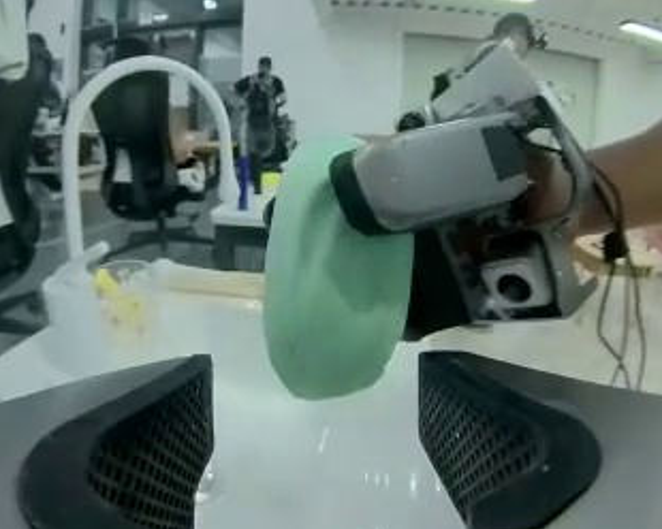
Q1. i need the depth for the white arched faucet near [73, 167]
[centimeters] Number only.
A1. 26.1

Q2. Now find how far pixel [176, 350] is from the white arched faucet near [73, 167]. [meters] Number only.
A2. 0.319

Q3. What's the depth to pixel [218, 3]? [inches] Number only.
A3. 148.1

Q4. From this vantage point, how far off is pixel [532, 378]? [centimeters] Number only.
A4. 7.1

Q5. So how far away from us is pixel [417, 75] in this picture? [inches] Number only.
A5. 160.4

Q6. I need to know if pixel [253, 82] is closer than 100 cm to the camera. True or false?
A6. False.

